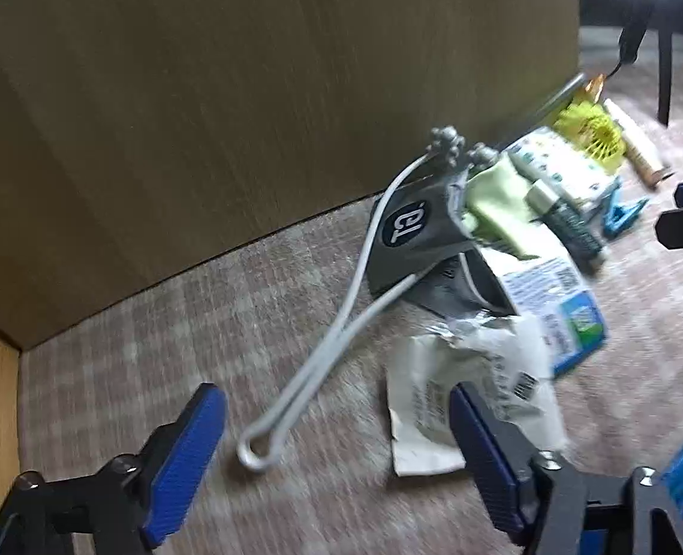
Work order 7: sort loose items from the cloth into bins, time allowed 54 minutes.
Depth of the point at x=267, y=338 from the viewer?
22.0 cm
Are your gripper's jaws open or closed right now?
They are open, with a wide gap between them.
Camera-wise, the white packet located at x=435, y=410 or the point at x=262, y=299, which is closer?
the white packet located at x=435, y=410
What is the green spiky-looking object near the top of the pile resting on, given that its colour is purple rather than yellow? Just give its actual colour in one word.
Yellow
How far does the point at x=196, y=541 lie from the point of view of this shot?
16.2 cm
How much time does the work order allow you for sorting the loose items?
The work order allows 54 minutes.
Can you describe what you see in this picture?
Two gripper fingers with blue pads reach over a plaid cloth surface, where a pale looped tool, a crumpled white packet, a grey pouch and a pile of small colourful items lie beside a wooden panel.
